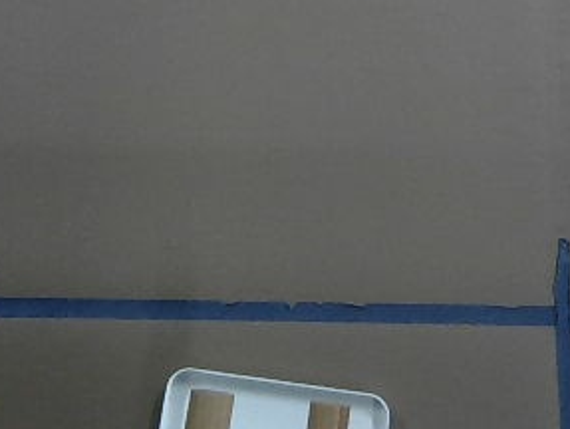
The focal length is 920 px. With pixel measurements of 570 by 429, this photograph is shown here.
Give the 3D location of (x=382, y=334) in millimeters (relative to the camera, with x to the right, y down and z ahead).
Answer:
(47, 58, 456)

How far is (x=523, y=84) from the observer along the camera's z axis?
473 millimetres

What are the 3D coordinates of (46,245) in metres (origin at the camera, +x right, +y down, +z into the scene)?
(-0.119, 0.015, 0.470)

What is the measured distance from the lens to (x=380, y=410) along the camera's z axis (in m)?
0.45

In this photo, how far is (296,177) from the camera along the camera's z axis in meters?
0.47

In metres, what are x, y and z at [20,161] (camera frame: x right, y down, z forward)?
(-0.135, -0.027, 0.478)

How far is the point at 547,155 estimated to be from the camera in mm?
466

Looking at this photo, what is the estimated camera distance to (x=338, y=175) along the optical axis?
470 millimetres

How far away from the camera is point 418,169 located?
0.47 m

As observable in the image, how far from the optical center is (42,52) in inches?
19.19

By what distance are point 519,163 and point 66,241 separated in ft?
0.76

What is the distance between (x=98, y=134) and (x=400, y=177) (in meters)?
0.16

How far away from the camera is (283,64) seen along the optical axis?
0.48m

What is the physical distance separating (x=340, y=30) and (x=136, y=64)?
10.9 centimetres

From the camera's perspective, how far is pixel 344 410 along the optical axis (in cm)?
45.0

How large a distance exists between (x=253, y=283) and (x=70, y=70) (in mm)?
148

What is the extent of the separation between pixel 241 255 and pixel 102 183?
3.15 inches

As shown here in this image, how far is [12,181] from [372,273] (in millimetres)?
188
